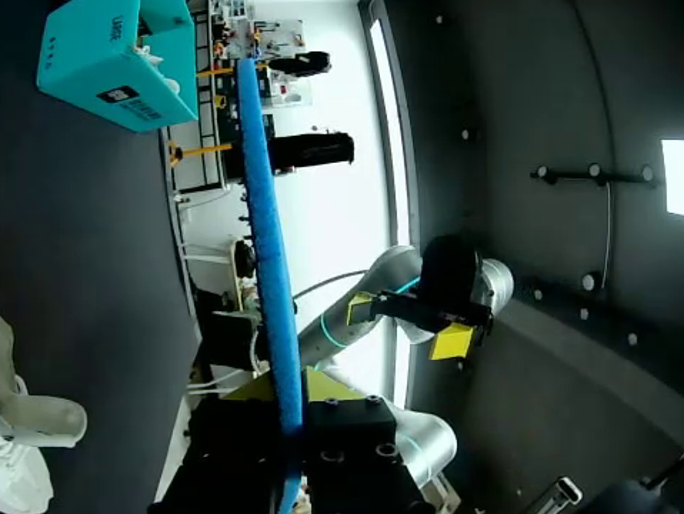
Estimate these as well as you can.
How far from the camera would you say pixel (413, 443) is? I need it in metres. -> Somewhere near 0.43 meters.
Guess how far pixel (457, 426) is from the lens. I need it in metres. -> About 3.64 meters.
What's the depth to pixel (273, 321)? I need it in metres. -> About 0.07 meters.
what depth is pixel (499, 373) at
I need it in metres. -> Pixel (499, 373) sits about 2.90 meters away.
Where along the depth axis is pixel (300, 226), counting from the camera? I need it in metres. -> Around 3.23 meters.
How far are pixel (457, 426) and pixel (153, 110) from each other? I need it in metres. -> Close to 4.67 meters.
